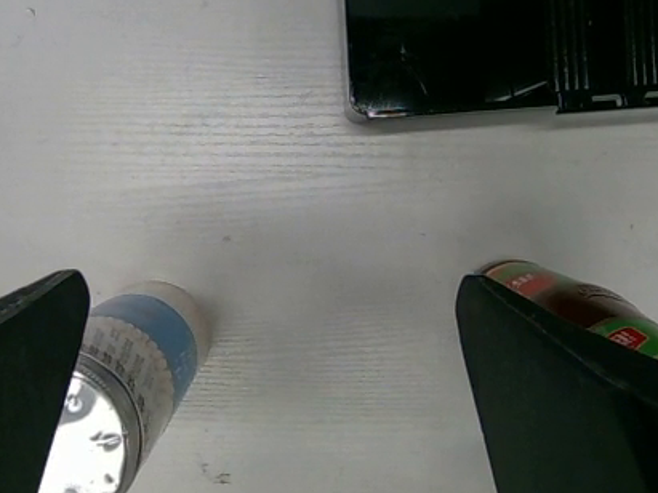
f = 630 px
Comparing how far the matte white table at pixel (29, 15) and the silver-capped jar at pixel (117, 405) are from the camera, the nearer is the silver-capped jar.
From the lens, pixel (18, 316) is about 0.11 metres away.
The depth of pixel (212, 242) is 0.33 metres.
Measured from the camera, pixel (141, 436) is 0.20 metres away.
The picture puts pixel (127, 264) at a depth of 0.33 metres.
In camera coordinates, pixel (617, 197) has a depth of 0.33 metres.
